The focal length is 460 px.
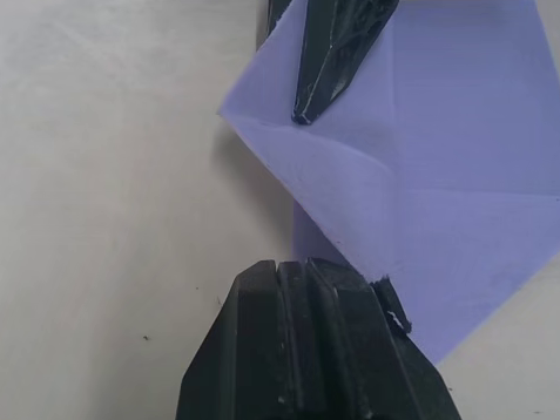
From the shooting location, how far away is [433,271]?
0.336 ft

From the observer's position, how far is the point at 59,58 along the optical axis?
0.548 feet

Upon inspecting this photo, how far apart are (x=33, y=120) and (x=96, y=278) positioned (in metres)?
0.070

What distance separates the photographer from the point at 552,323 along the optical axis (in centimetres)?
10.2

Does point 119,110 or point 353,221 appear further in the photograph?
point 119,110

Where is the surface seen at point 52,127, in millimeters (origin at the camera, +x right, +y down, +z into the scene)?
(-74, -27, 147)

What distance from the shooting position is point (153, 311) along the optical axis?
0.349 feet

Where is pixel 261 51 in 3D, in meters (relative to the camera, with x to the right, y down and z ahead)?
(-0.005, -0.040, 0.120)

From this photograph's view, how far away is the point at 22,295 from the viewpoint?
115 millimetres

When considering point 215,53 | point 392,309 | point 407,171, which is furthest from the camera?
point 215,53

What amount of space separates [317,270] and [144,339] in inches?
1.88

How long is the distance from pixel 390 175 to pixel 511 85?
0.048 m

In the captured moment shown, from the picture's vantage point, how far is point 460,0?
160mm

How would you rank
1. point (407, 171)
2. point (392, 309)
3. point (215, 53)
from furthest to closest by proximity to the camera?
1. point (215, 53)
2. point (407, 171)
3. point (392, 309)

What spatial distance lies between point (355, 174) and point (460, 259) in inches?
1.17

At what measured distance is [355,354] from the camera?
6.1 centimetres

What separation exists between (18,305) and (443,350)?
10.2cm

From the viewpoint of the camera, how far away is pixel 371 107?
4.89 inches

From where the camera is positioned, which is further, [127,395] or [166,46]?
[166,46]

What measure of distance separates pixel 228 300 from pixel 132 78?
0.111 metres

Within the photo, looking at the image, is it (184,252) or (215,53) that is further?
(215,53)

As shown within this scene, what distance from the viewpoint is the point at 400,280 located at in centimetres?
10.3

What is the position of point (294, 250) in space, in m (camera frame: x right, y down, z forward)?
(0.003, 0.010, 0.112)
